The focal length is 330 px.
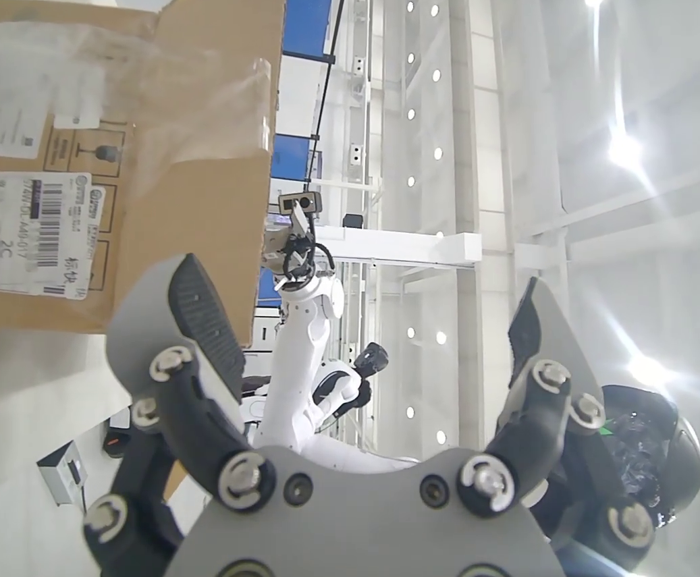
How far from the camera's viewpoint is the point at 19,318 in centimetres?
20.2

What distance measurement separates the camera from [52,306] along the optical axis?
206 millimetres

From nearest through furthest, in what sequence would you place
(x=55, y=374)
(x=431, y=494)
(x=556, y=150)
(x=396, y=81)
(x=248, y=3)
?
(x=431, y=494)
(x=248, y=3)
(x=55, y=374)
(x=556, y=150)
(x=396, y=81)

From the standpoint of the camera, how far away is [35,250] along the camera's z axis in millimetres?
204

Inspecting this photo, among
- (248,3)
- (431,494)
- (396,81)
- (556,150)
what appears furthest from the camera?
(396,81)

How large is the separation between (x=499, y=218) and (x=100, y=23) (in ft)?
16.63

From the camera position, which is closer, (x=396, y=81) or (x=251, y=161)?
(x=251, y=161)

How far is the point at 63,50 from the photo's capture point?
20.6 cm

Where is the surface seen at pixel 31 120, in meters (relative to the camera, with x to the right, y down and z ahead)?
(-0.215, -0.111, 0.203)

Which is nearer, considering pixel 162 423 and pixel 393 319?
pixel 162 423

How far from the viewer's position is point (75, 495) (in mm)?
1375

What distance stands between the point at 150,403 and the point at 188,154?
0.580 ft

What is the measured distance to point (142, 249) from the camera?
8.31 inches

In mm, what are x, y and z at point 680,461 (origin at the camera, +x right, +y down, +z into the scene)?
(451, 243, 401)

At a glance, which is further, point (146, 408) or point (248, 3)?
point (248, 3)

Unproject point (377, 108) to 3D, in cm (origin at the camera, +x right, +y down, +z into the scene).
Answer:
(50.4, -340.2, 583.8)

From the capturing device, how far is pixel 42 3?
0.667 ft

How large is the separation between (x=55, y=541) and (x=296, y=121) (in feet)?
12.23

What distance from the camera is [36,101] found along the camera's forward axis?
0.666 feet

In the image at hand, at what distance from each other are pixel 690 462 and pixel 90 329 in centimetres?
70.0

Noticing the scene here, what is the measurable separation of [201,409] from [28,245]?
227 millimetres

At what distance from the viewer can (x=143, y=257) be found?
0.692 feet

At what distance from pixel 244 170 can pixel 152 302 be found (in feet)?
0.43
